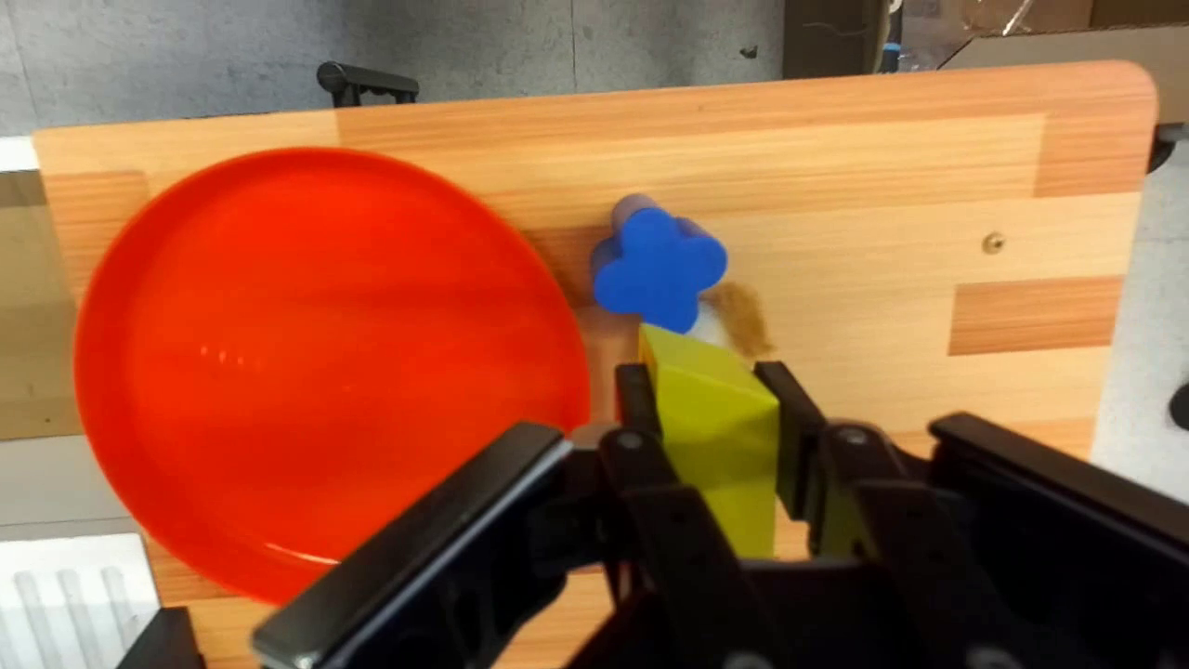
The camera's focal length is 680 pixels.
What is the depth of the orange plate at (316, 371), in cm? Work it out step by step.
Actual size: about 17.9 cm
Opposite edges: (103, 471), (507, 226)
Apparent size = sqrt((507 - 103)^2 + (471 - 226)^2) = 472 px
Distance = focal length * actual size / apparent size = 680 * 17.9 / 472 = 25.8 cm
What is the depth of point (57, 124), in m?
0.768
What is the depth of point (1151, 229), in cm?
86.6
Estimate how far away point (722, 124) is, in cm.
24.7
